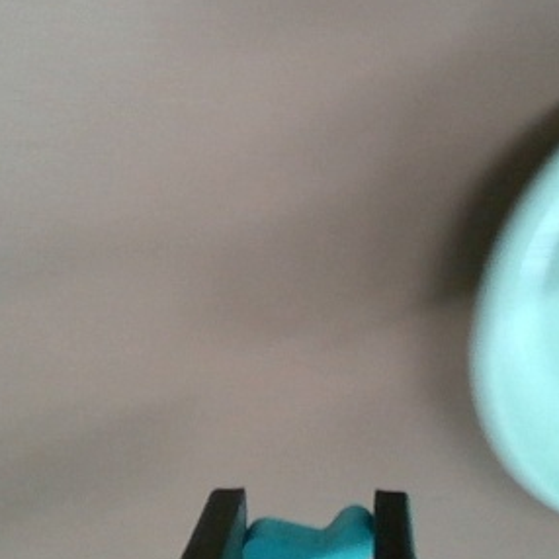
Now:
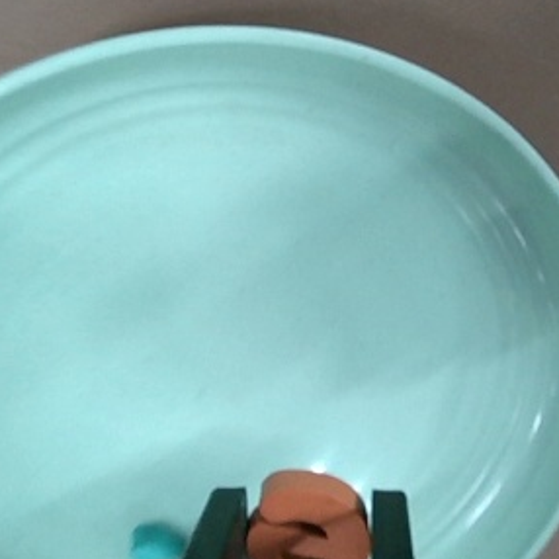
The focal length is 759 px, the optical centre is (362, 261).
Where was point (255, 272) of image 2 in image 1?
out of view
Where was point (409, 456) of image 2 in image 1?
out of view
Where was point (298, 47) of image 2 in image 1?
out of view
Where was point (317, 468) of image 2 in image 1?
out of view
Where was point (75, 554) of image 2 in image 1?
out of view
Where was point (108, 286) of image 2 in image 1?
out of view
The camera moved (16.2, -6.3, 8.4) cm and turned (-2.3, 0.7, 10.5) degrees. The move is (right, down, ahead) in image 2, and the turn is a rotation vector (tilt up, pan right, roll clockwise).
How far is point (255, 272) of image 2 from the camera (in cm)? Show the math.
Same point in image 1: out of view, so can't triangulate
Depth ≈ 18.7 cm
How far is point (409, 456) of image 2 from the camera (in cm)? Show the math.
Same point in image 1: out of view, so can't triangulate
Depth ≈ 22.2 cm
